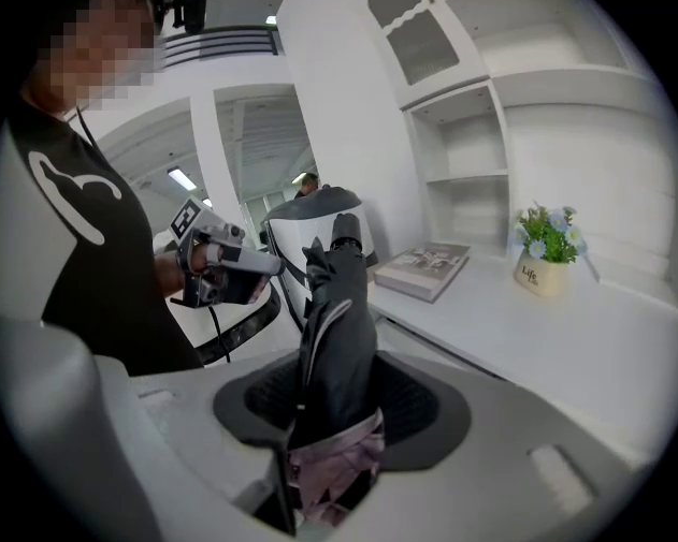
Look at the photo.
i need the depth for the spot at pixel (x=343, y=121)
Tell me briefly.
The z-distance from the camera to the spot at pixel (x=343, y=121) is 89.7 centimetres.
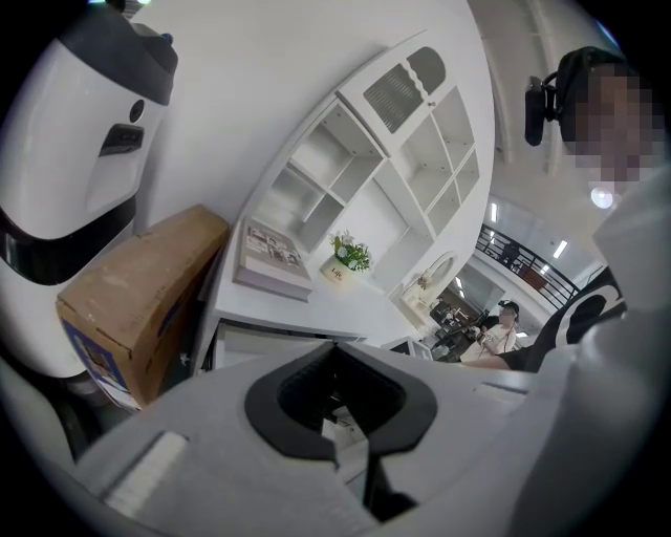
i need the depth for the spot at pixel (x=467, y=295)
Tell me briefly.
The z-distance from the camera to the spot at pixel (x=467, y=295) is 359.8 centimetres.
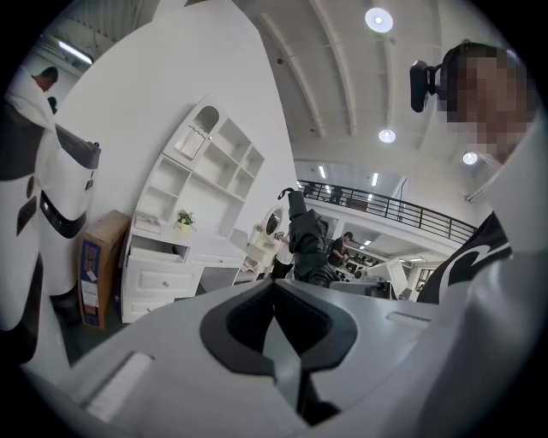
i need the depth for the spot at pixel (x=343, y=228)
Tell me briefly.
The z-distance from the camera to the spot at pixel (x=343, y=228) is 438.4 centimetres.
